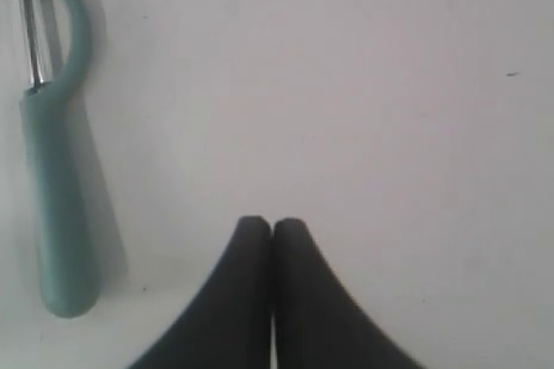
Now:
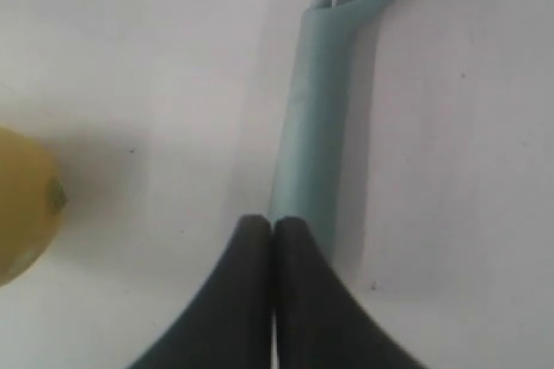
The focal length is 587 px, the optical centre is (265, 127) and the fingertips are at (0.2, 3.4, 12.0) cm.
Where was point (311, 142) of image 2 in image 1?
[51, 190]
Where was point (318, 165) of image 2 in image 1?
[60, 205]
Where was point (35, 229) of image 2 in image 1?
out of view
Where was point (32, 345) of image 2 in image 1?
out of view
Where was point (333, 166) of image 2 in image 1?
[74, 203]
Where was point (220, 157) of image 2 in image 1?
[3, 225]
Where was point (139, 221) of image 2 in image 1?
out of view
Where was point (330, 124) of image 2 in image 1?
[60, 173]
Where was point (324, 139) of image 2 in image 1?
[59, 184]
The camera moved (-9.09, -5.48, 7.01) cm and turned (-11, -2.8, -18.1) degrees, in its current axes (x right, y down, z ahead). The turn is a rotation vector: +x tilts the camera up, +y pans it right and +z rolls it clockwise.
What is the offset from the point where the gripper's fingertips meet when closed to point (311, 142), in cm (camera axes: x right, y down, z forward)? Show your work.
Match in image 1: (51, 190)
Lens distortion: small
Without the rotation = (51, 190) rotated by (11, 2.8, 18.1) degrees = (90, 14)
Parallax in x = 90 - 311 = -221 px
Pixels from centre = 90 - 265 = -175 px
Depth = (focal length * move right - pixels from centre * move ahead) / parallax = (587 * (-9.09) - (-175) * 7.01) / (-221) = (-5335.83 - (-1226.75)) / (-221) = -4109.08 / (-221) = 18.6 cm
Right of the camera = (x - centre x) * depth / focal length = (311 - 265) * 18.6 / 587 = 1.5 cm
Down from the camera = (y - centre y) * depth / focal length = (142 - 127) * 18.6 / 587 = 0.5 cm
From the fingertips = (right, down, depth) - fingertips = (1.5, 0.5, 18.6) - (0.2, 3.4, 12.0) = (1.3, -2.9, 6.6) cm
Between the fingers? no
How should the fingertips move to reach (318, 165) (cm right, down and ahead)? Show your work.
Match in image 1: (60, 205)
Lens distortion: small
Without the rotation = (60, 205) rotated by (11, 2.8, 18.1) degrees = (94, 31)
Parallax in x = 94 - 318 = -224 px
Pixels from centre = 94 - 265 = -171 px
Depth = (focal length * move right - pixels from centre * move ahead) / parallax = (587 * (-9.09) - (-171) * 7.01) / (-224) = (-5335.83 - (-1198.71)) / (-224) = -4137.12 / (-224) = 18.5 cm
Right of the camera = (x - centre x) * depth / focal length = (318 - 265) * 18.5 / 587 = 1.7 cm
Down from the camera = (y - centre y) * depth / focal length = (165 - 127) * 18.5 / 587 = 1.2 cm
From the fingertips = (right, down, depth) - fingertips = (1.7, 1.2, 18.5) - (0.2, 3.4, 12.0) = (1.5, -2.2, 6.5) cm
Between the fingers? no
